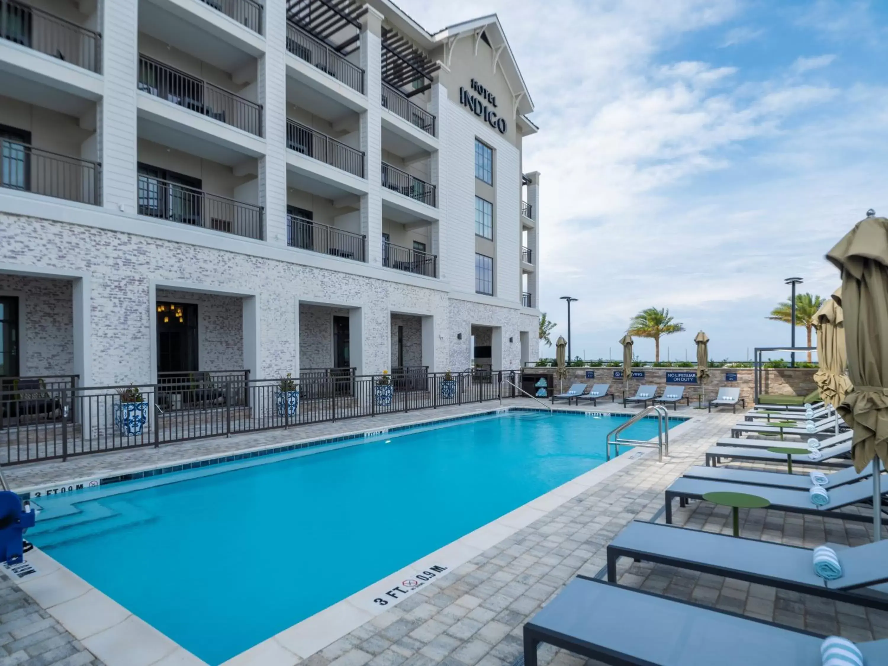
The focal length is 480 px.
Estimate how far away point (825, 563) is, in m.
2.852
